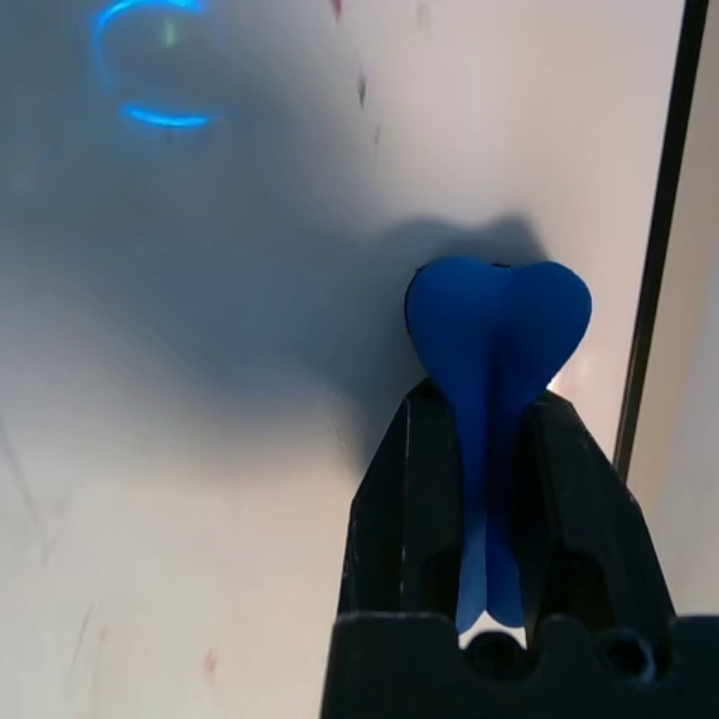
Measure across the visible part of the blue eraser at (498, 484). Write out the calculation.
Actual size ≈ 6.7 cm
Opposite edges: (498, 265), (498, 617)
Apparent size = 617 − 265 = 352 px
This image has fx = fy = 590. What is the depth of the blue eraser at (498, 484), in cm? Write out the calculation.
Distance = focal length × actual size / apparent size = 590 × 6.7 / 352 = 11.2 cm
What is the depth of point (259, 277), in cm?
10.8
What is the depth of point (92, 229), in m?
0.092
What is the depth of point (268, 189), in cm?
10.3
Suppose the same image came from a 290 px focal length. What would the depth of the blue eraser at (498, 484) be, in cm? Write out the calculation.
Distance = focal length × actual size / apparent size = 290 × 6.7 / 352 = 5.5 cm
